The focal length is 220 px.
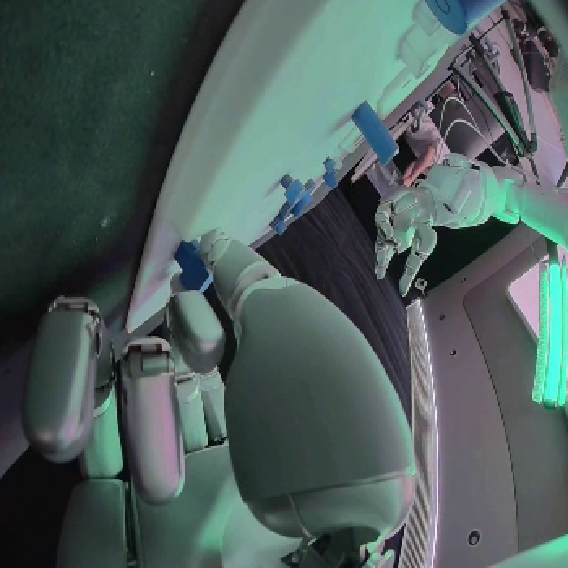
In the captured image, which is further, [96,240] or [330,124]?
[330,124]

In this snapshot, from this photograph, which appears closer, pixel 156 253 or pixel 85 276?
pixel 85 276

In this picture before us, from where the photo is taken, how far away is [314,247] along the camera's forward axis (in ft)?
5.114

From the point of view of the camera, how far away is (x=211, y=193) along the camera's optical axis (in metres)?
0.078

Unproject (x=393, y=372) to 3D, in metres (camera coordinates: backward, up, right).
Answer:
(-1.716, -0.571, 0.957)

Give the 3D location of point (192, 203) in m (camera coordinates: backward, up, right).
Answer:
(-0.079, 0.026, -0.035)

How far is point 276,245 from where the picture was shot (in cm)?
123.6

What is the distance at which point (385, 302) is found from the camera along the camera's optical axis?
2.252 meters

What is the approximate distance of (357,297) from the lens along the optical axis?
1750 millimetres

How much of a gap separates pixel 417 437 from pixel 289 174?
204.9cm

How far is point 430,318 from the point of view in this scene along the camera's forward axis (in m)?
2.446

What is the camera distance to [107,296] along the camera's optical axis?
0.323 ft

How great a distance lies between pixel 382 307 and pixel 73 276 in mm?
2310

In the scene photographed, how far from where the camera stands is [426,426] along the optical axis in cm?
152.1

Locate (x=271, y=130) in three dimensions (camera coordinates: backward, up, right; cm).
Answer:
(-7.7, 4.7, -0.3)

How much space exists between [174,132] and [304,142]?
7.5cm

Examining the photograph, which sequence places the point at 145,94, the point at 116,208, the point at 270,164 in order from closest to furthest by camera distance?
1. the point at 145,94
2. the point at 116,208
3. the point at 270,164

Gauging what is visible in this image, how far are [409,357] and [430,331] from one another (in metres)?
0.398

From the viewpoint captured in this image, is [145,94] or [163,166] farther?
[163,166]

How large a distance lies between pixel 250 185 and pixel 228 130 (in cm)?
4.3

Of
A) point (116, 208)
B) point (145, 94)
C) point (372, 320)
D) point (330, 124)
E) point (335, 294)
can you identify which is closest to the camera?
point (145, 94)

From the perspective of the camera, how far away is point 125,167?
57mm

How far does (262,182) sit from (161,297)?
11.7 centimetres
